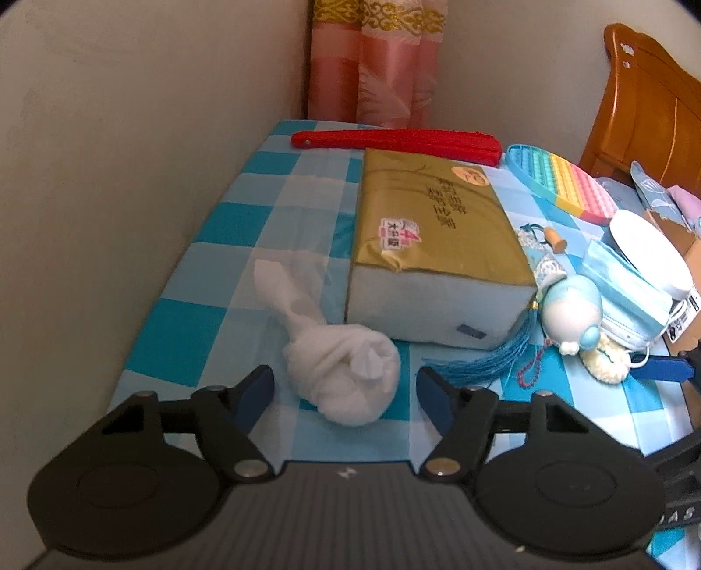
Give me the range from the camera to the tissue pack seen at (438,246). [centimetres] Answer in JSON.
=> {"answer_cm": 15.2}
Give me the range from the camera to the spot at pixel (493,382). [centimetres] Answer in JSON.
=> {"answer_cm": 17.3}
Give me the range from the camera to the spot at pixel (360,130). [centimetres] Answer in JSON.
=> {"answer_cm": 37.6}
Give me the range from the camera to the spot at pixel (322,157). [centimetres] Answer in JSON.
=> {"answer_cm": 34.1}
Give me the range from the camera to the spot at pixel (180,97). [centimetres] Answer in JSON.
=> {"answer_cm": 16.8}
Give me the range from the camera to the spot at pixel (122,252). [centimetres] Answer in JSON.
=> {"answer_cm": 15.0}
